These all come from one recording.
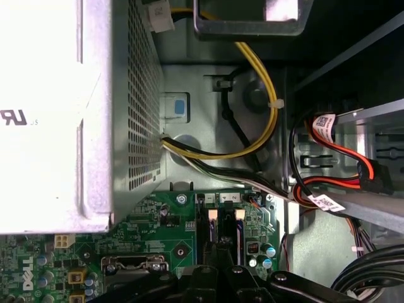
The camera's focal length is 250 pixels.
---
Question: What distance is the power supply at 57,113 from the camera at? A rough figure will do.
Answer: 6 cm.

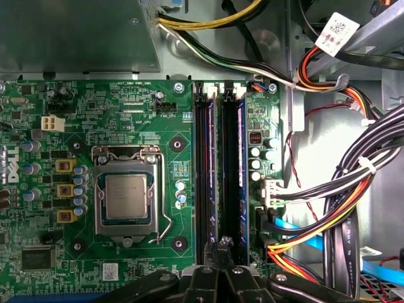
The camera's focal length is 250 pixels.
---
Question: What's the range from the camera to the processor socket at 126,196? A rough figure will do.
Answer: 18 cm.

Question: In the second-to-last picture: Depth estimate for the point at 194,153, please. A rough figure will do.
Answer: 18 cm.

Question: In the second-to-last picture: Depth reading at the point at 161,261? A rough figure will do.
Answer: 20 cm.

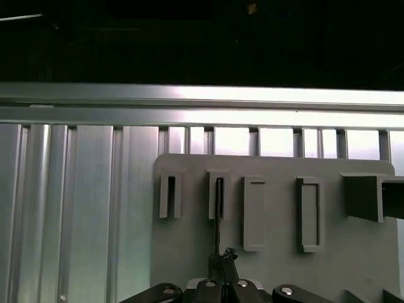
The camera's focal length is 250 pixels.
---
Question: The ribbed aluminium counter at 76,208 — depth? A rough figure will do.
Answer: 21 cm.

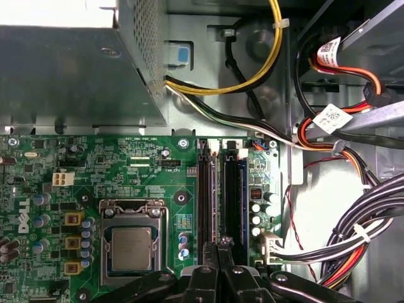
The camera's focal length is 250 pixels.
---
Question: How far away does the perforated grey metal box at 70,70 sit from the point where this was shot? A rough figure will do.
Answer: 9 cm.

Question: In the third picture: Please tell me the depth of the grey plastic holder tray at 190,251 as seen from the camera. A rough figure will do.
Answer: 21 cm.

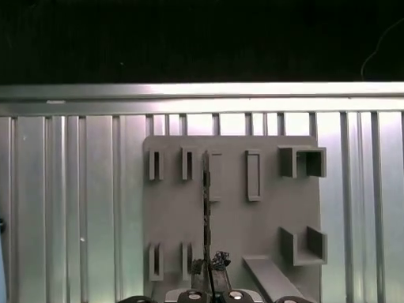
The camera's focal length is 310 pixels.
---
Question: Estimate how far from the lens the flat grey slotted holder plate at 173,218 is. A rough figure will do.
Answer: 37 cm.

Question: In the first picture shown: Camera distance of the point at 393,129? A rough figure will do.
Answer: 19 cm.

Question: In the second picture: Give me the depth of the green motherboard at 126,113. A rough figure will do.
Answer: 19 cm.

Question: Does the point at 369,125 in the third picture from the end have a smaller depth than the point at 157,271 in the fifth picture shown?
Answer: Yep.

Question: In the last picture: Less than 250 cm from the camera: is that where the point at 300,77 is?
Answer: Yep.

